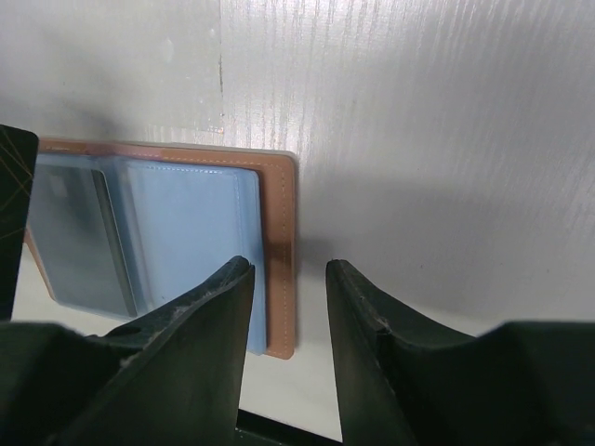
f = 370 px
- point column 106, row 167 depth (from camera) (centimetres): 16.6
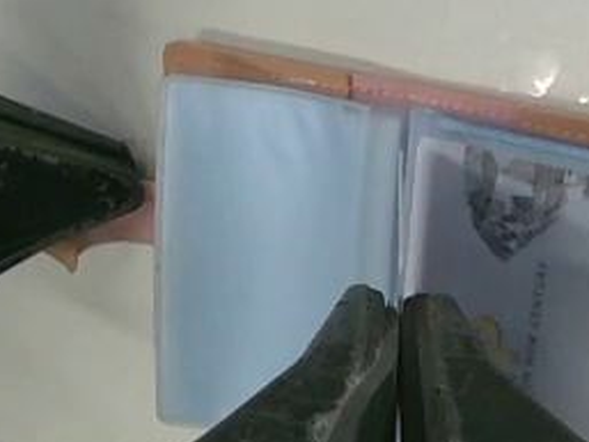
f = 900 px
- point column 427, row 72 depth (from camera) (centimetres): 19.6
